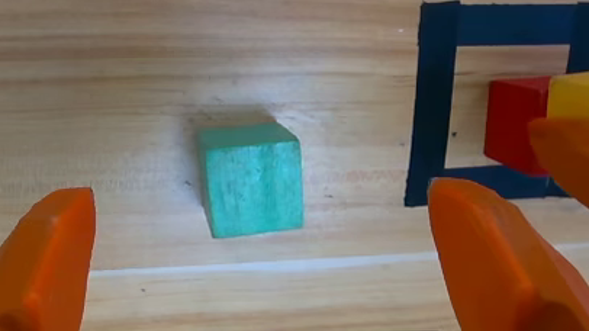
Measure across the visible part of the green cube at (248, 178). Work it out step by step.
Actual span: about 4.3 cm
Endpoints: (203, 184), (302, 172)
Apparent span = sqrt((302 - 203)^2 + (184 - 172)^2) = 100 px
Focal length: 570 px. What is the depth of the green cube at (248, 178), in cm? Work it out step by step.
Depth = focal length * actual span / apparent span = 570 * 4.3 / 100 = 24.5 cm
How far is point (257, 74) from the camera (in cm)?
27.2
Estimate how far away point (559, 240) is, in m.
0.320
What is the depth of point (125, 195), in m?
0.279
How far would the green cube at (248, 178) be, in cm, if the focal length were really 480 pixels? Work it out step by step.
Depth = focal length * actual span / apparent span = 480 * 4.3 / 100 = 20.6 cm
